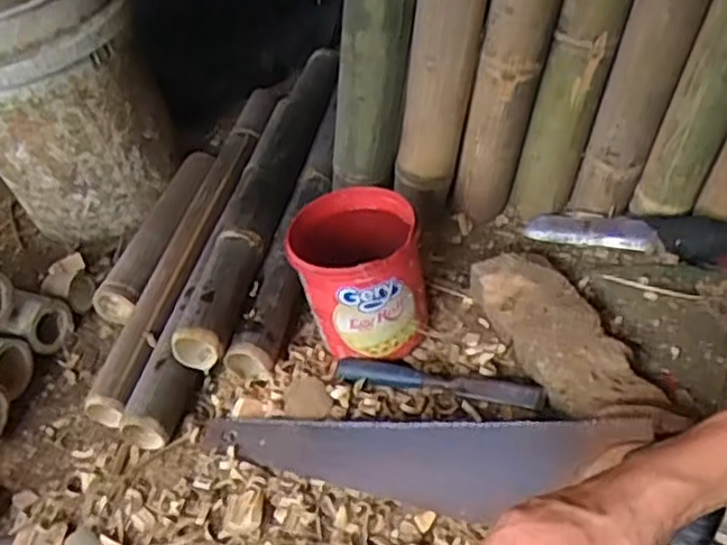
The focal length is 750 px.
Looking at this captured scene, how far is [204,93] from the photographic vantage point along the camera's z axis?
1324 mm

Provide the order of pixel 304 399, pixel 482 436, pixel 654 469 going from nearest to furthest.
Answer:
pixel 654 469 < pixel 482 436 < pixel 304 399

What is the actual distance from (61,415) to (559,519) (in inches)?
26.42

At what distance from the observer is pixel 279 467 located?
76.9 centimetres

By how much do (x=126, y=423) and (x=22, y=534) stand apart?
0.467 feet

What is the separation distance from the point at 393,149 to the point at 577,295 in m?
0.284

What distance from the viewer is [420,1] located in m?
0.776

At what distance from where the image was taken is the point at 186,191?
1.090 meters

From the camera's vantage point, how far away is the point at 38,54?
2.997 feet

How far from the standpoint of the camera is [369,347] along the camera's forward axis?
832mm

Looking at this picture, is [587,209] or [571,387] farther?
[587,209]

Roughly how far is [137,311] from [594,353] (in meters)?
0.526

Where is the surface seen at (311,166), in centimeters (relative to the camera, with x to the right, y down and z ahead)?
(-7.4, -15.0, 106.0)

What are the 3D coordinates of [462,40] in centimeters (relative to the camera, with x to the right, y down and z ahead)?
(10.7, -25.0, 80.7)

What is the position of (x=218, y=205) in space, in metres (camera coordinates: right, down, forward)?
(-0.206, -0.095, 1.060)

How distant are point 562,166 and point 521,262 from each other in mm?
157

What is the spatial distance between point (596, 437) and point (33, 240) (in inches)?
34.57

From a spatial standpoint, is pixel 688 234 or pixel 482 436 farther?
pixel 688 234

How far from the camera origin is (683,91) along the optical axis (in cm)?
84.5

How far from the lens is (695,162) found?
886 millimetres

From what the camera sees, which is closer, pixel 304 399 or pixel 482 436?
pixel 482 436

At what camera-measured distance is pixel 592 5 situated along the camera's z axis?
2.638ft

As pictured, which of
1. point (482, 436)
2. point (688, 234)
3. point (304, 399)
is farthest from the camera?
point (688, 234)
